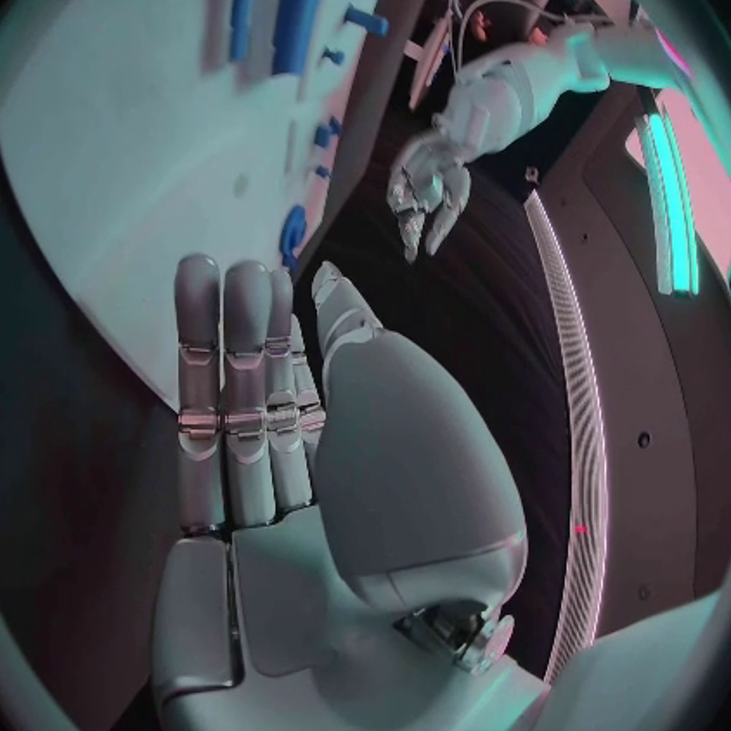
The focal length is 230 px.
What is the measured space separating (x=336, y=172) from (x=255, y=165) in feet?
1.008

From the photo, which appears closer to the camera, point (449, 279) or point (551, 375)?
point (449, 279)

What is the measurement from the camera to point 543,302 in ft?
5.702

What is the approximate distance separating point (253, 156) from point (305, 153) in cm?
10.1

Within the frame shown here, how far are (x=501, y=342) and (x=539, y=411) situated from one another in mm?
435

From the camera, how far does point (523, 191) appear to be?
291.1cm

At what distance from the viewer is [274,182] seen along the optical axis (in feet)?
0.651

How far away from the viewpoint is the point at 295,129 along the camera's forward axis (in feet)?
0.586

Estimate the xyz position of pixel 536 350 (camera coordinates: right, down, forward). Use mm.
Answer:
(1183, -80, 1378)

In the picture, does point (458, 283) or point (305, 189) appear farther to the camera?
point (458, 283)

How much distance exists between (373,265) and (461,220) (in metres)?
0.967

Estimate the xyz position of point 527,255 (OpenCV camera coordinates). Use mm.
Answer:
(1647, -880, 1950)

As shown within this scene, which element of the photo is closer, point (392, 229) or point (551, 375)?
point (392, 229)

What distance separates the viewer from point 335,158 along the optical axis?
346 millimetres

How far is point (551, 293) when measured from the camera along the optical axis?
6.382 ft

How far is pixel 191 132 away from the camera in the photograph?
0.262 ft

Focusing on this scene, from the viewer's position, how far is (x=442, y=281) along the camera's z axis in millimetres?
1120
